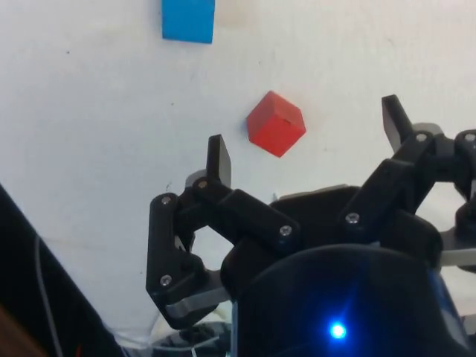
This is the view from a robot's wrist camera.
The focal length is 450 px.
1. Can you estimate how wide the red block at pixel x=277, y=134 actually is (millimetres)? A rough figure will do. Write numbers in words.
Sixty-eight millimetres.
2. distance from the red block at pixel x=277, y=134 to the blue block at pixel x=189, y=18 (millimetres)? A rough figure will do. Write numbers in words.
One hundred sixty-nine millimetres.
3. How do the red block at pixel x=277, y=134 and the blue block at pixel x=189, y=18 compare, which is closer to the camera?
The blue block.
